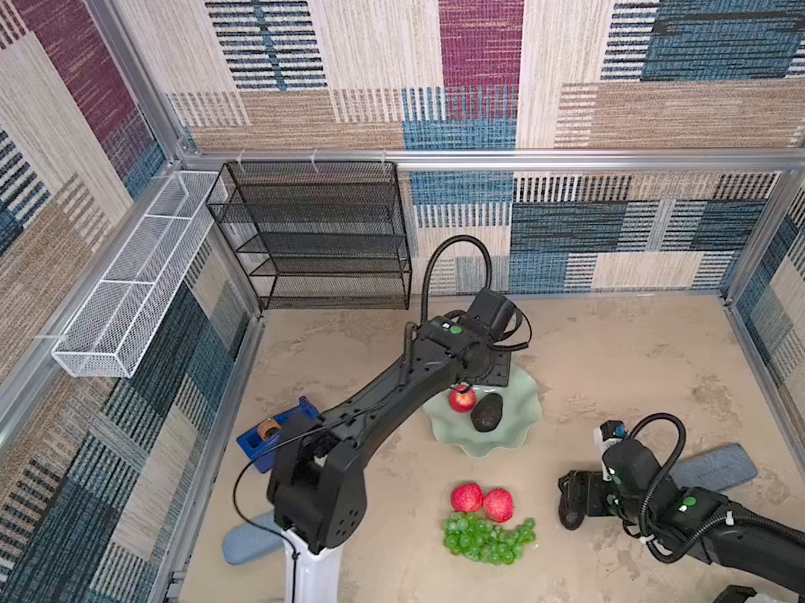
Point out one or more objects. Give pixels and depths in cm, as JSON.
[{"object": "green fake grape bunch", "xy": [472, 535], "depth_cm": 82.7}, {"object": "black mesh shelf rack", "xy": [310, 234], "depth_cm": 113.1}]
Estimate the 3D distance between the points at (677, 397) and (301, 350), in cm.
83.7
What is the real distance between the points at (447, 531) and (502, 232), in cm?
65.2
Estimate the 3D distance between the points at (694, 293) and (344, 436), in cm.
105.3
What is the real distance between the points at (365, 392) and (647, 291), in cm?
92.8
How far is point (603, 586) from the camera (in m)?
0.82
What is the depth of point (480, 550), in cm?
80.9
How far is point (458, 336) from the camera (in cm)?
63.8
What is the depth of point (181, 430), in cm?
96.1
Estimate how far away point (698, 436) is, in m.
0.99
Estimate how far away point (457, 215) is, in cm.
110.1
